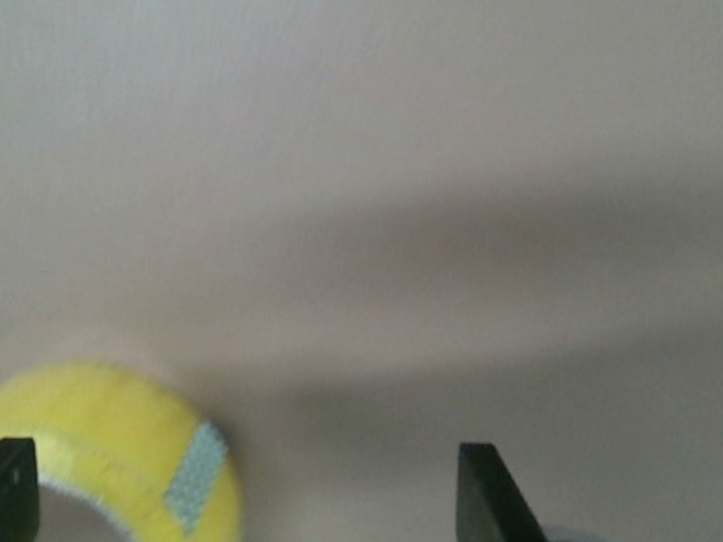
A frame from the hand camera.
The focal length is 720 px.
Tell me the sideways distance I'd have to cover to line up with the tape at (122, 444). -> left: 4.1 centimeters
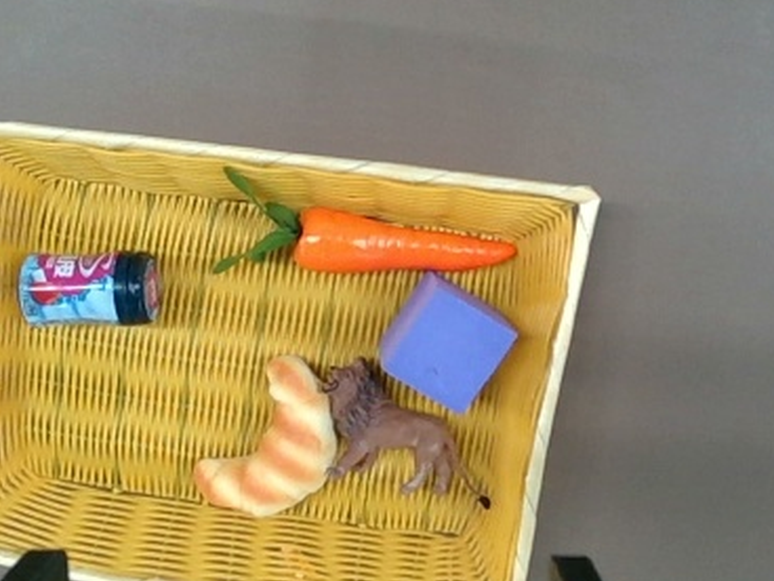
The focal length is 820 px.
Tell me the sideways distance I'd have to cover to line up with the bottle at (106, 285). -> left: 15.0 centimeters
